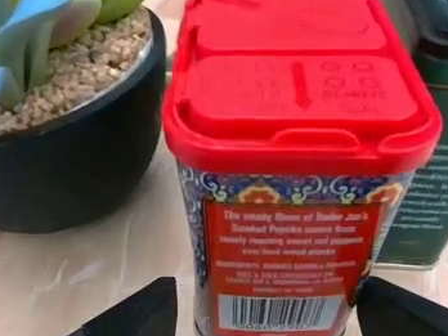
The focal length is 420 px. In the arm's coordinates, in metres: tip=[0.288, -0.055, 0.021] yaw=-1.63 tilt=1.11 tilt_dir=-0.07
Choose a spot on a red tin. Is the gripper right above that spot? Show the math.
Red tin: pixel (298, 168)
Spot straight below the gripper: (256, 296)
Error right in the picture ≈ 0.002 m
Error up in the picture ≈ -0.007 m, ignoring height (the point only appears above the landing spot because of the viewpoint)
Picture right, in the arm's axes = (cos(yaw), sin(yaw)) = (cos(-1.63), sin(-1.63)) = (-0.059, -0.998)
Picture up, in the arm's axes = (-sin(yaw), cos(yaw)) = (0.998, -0.059)
Move = error right × picture right + error up × picture up = 0.002 × (-0.059, -0.998) + (-0.007) × (0.998, -0.059) = (-0.007, -0.002) m
New position = tip + move = (0.288, -0.055) + (-0.007, -0.002) = (0.281, -0.057) m
Distance to move = √((-0.007)² + (-0.002)²) = 0.007 m
Lined up (within 0.02 m)? 0.007 < 0.02, so yes
